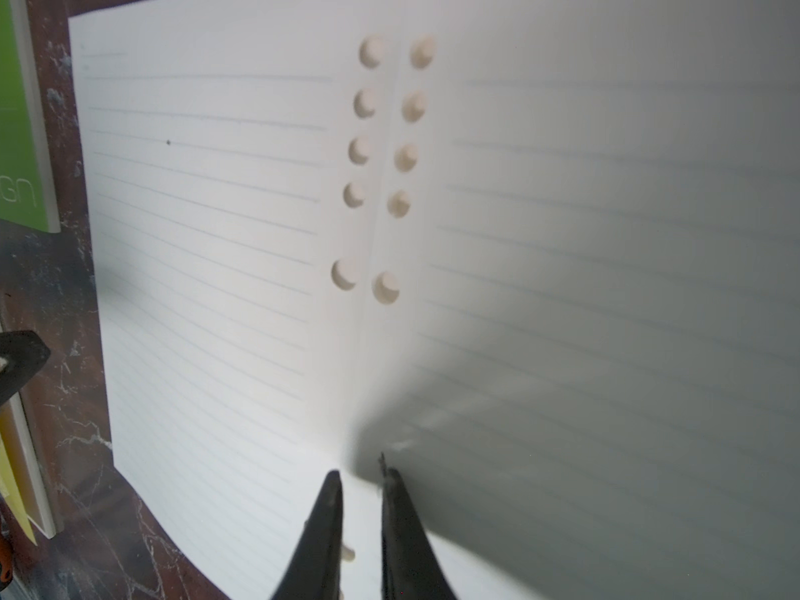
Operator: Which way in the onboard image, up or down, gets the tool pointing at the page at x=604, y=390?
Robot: up
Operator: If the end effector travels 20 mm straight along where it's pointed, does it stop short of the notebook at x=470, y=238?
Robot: no
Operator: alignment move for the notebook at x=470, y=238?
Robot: right by 23 mm / up by 66 mm
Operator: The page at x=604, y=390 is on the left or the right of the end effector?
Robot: right
